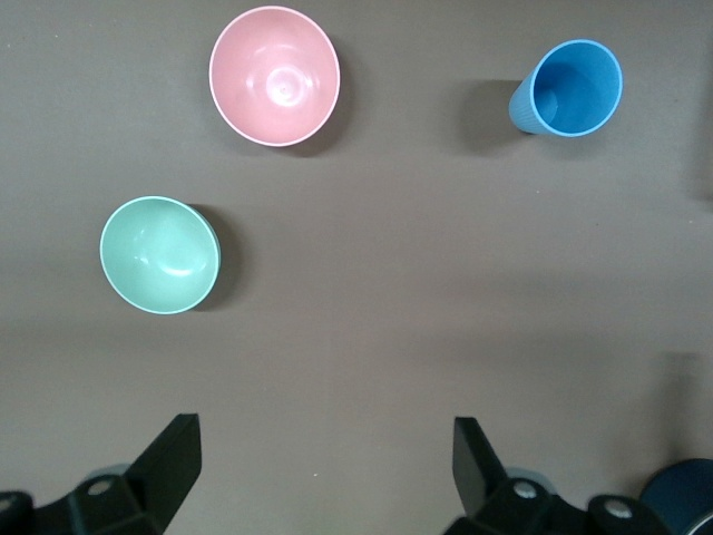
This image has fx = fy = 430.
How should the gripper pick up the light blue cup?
Grip it gently around its outer sides so it doesn't get squeezed out of shape.
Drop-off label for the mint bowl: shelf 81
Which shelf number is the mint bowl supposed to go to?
The mint bowl should go to shelf 81.
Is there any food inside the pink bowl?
No, it's empty.
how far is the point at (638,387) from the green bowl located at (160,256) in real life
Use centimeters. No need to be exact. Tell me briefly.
63 centimetres or so.
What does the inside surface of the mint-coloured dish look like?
Smooth and glossy, with no pattern.
